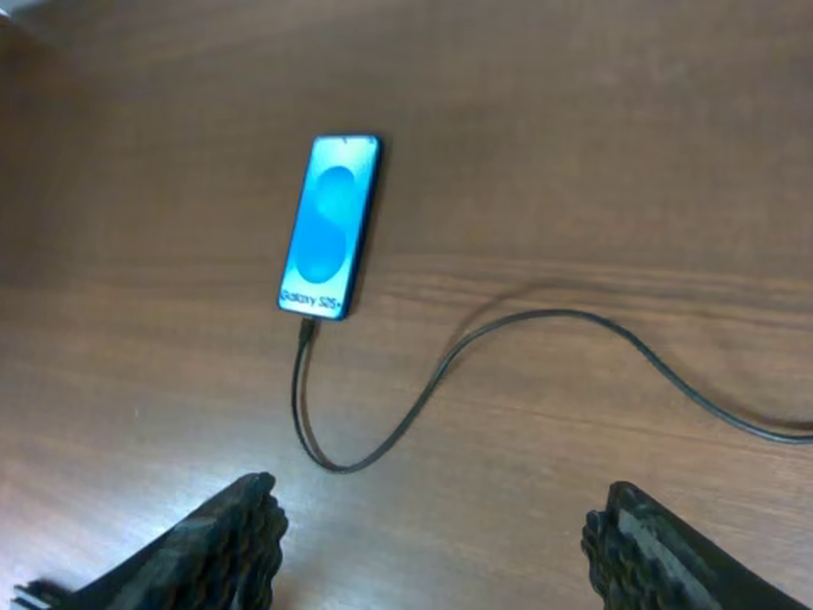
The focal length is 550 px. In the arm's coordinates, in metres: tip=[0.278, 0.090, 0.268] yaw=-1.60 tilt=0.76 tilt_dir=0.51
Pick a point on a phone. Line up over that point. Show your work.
Phone: at (342, 161)
Going straight down, the gripper lands at: (642, 442)
Offset right in the image ≈ -0.230 m
Offset up in the image ≈ 0.231 m
Image right, in the arm's axes = (cos(yaw), sin(yaw)) = (cos(-1.60), sin(-1.60)) = (-0.029, -1.000)
Image up, in the arm's axes = (-sin(yaw), cos(yaw)) = (1.000, -0.029)
Move = offset right × image right + offset up × image up = -0.230 × (-0.029, -1.000) + 0.231 × (1.000, -0.029) = (0.238, 0.223) m
New position = tip + move = (0.278, 0.090) + (0.238, 0.223) = (0.516, 0.313) m
Distance to move = √(0.238² + 0.223²) = 0.326 m
Lined up before moving (within 0.02 m)? 0.326 ≥ 0.02, so no
